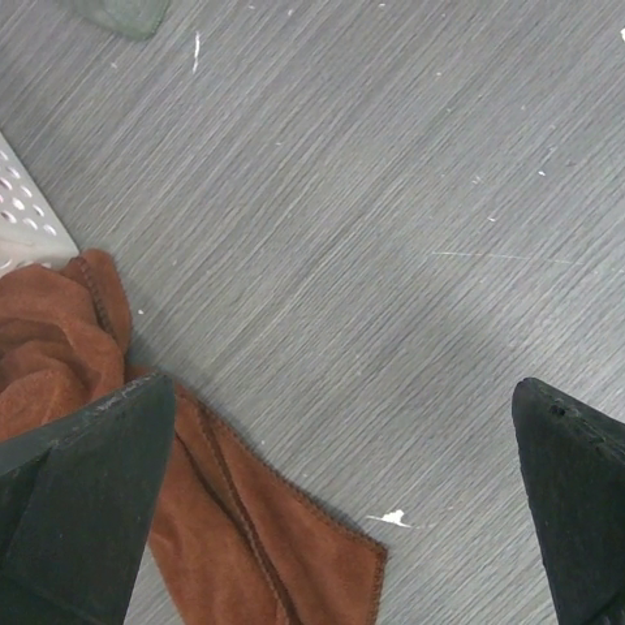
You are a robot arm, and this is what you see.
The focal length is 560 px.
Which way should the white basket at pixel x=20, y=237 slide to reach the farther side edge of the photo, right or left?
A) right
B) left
A) right
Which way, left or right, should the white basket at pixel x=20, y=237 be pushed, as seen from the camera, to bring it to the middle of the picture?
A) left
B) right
B) right
